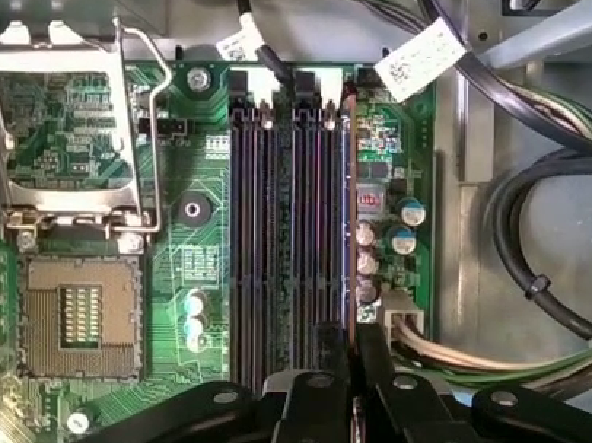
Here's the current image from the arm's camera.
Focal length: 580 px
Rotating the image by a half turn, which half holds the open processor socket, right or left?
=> Right
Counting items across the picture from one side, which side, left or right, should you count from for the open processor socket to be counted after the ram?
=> Right
